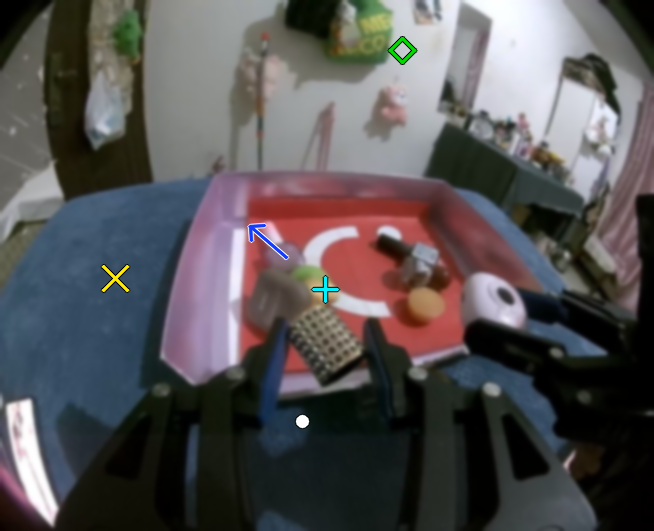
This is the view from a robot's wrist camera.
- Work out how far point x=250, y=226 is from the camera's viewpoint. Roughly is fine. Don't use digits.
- two hundred ninety-seven millimetres
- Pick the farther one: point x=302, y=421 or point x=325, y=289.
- point x=325, y=289
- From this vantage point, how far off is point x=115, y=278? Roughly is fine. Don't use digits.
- two hundred nine millimetres
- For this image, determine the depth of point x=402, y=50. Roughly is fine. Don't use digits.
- nine hundred ninety-nine millimetres
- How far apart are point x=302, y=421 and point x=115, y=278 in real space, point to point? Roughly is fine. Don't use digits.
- two hundred forty-four millimetres
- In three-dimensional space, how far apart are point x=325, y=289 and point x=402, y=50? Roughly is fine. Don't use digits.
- one thousand five hundred eleven millimetres
